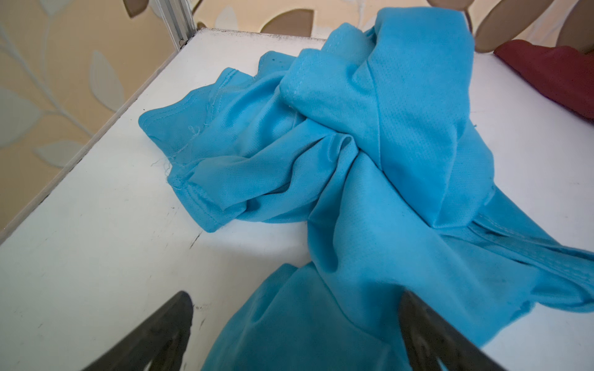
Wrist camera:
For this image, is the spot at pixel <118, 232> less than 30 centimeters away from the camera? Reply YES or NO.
YES.
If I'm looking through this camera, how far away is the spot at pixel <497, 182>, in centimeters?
About 19.4 centimeters.
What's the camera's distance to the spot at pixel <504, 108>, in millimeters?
Approximately 254 millimeters.
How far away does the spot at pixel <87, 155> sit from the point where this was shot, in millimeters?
Somewhere near 206 millimeters.
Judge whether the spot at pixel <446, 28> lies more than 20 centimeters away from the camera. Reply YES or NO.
NO.
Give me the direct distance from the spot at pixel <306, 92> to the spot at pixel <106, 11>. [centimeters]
Looks like 31.5 centimeters.
